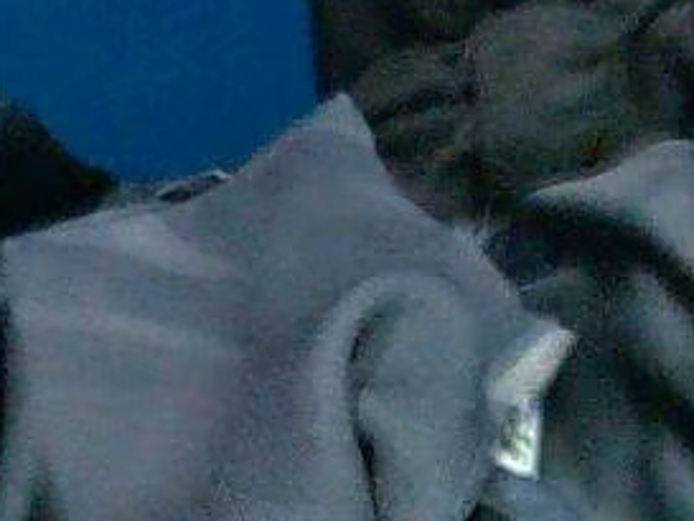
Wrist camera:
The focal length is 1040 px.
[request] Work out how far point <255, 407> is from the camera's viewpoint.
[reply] 4.1 inches
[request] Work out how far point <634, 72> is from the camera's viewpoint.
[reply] 9.4 inches
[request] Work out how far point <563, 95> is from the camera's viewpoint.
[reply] 9.6 inches
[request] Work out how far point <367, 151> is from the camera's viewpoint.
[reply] 6.4 inches
